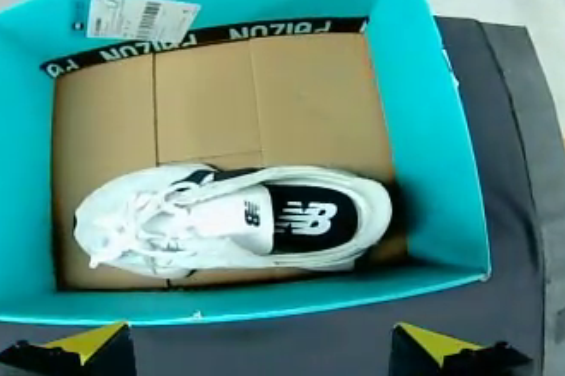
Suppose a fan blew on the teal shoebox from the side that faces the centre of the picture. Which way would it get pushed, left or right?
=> Left
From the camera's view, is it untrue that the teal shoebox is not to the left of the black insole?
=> Yes
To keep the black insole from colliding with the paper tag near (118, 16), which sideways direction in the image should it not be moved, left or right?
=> Left
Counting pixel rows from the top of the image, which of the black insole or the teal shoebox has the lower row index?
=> The teal shoebox
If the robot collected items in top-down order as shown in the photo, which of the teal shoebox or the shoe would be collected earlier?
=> The teal shoebox
